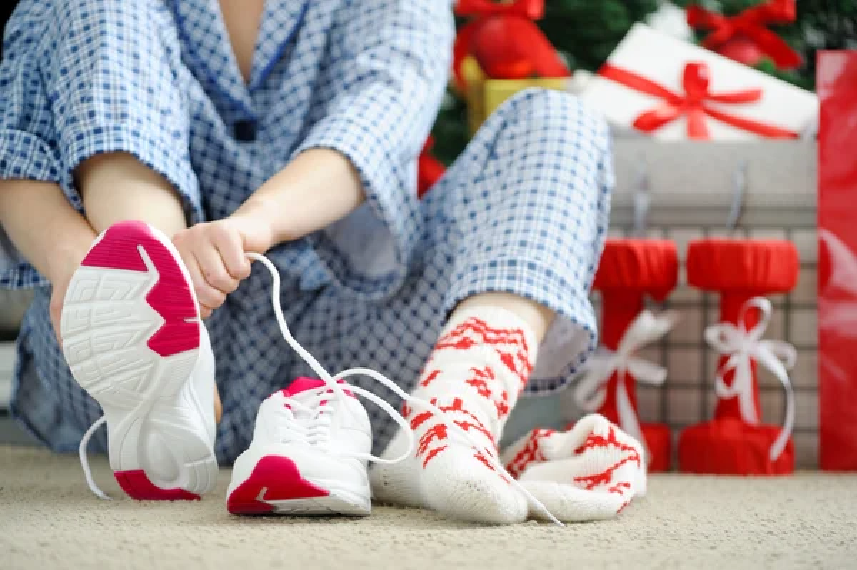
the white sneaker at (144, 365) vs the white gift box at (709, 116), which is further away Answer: white gift box
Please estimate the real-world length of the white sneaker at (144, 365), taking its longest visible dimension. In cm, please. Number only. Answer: 24
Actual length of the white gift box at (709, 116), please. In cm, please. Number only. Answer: 30
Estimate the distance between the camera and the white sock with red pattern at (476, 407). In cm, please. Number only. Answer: 147
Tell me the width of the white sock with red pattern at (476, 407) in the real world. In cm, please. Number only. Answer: 9
